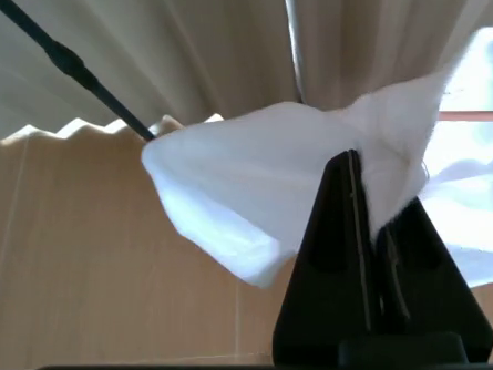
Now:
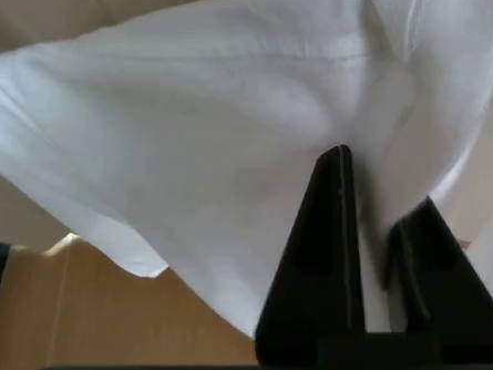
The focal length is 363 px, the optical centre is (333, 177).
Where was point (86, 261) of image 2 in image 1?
[46, 157]
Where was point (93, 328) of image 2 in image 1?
[52, 225]
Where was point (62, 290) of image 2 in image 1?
[19, 183]
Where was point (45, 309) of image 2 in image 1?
[0, 199]
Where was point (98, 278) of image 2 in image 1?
[58, 176]
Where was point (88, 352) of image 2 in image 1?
[46, 247]
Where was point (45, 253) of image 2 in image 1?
[1, 141]
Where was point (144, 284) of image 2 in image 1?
[109, 189]
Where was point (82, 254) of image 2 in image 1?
[42, 148]
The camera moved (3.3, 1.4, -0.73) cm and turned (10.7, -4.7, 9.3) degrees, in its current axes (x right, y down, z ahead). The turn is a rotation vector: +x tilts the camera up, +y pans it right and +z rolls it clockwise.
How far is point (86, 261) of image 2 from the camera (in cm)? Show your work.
Same point in image 1: (46, 157)
Lens distortion: small
Without the rotation = (46, 157) rotated by (-10.7, 4.7, -9.3) degrees = (93, 267)
Parallax in x = 93 − 86 = 7 px, too small to triangulate
Depth by eye ≈ 145.9 cm
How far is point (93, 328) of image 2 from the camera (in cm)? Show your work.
Same point in image 1: (52, 225)
Lens distortion: small
Without the rotation = (52, 225) rotated by (-10.7, 4.7, -9.3) degrees = (100, 335)
Parallax in x = 100 − 93 = 7 px, too small to triangulate
Depth by eye ≈ 131.8 cm
